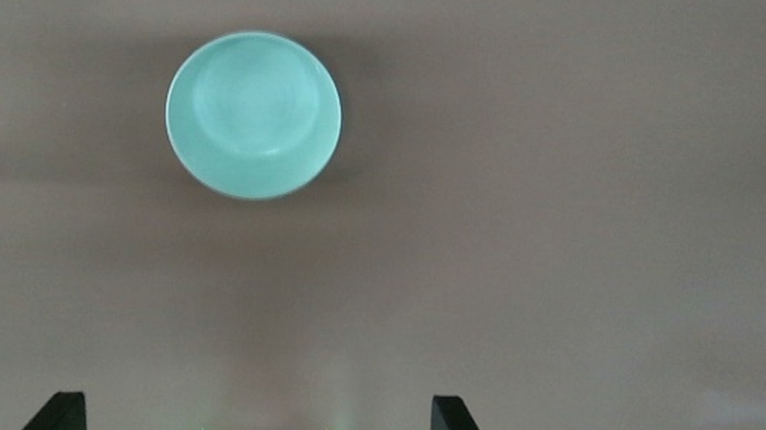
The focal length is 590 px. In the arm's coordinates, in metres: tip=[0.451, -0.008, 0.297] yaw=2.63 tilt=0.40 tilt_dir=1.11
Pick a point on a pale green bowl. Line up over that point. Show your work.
Pale green bowl: pixel (252, 101)
Where the gripper would land: (273, 78)
Error right in the picture: about -0.017 m
Error up in the picture: about -0.017 m
Picture right, in the arm's axes = (cos(yaw), sin(yaw)) = (cos(2.63), sin(2.63)) = (-0.872, 0.490)
Picture up, in the arm's axes = (-sin(yaw), cos(yaw)) = (-0.490, -0.872)
Move = error right * picture right + error up * picture up = -0.017 * (-0.872, 0.490) + (-0.017) * (-0.490, -0.872) = (0.023, 0.006) m
New position = tip + move = (0.451, -0.008) + (0.023, 0.006) = (0.474, -0.002) m
Distance to move = sqrt(0.023^2 + 0.006^2) = 0.024 m
Lined up before moving (within 0.02 m)? 0.024 >= 0.02, so no
